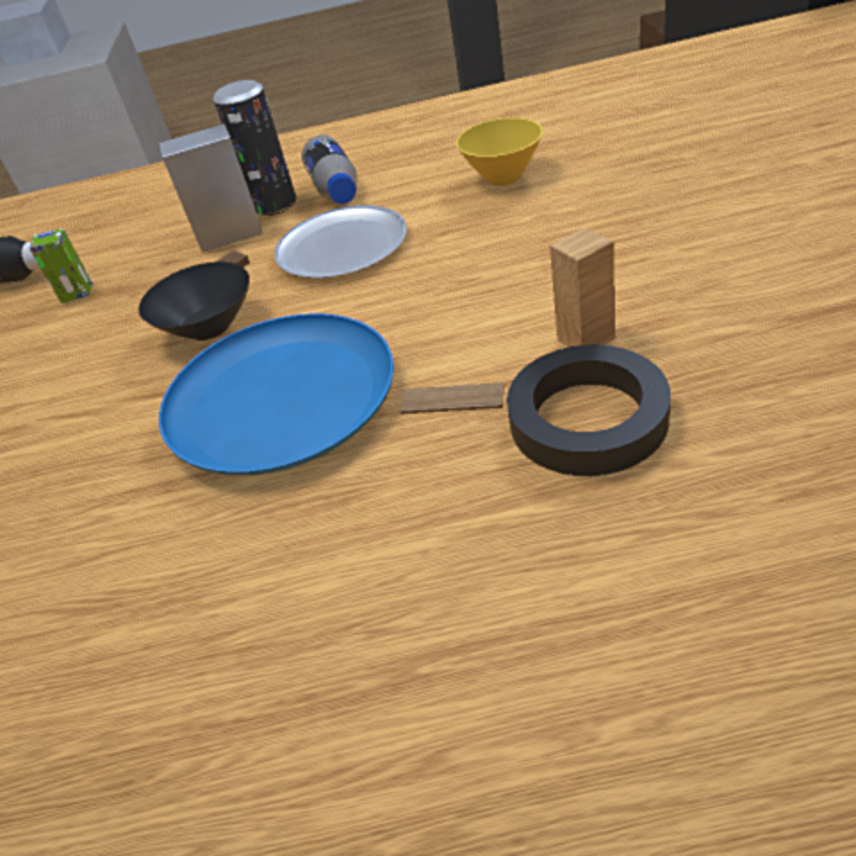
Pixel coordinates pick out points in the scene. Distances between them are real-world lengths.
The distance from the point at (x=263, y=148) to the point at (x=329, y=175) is 2.9in.
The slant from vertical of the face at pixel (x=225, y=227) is 0 deg.
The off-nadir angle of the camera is 48 deg.
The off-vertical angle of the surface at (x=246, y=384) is 90 deg.
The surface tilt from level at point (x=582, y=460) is 89 deg.
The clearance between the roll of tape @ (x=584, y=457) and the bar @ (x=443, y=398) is 0.3in.
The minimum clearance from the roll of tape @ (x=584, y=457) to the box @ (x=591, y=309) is 0.6in.
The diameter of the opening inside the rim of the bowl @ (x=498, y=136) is 3.5in.
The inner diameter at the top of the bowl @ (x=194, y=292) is 4.0in.
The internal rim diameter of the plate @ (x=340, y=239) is 5.3in.
